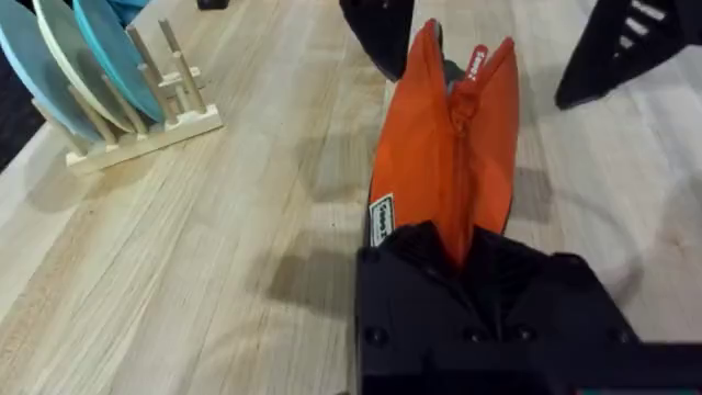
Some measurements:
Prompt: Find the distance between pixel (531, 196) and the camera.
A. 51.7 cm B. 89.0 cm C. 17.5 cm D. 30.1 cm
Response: D

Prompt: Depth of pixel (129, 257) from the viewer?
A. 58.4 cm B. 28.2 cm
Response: B

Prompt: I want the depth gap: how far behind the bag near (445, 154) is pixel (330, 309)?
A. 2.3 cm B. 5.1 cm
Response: B

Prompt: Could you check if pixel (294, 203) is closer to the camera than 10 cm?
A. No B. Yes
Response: A

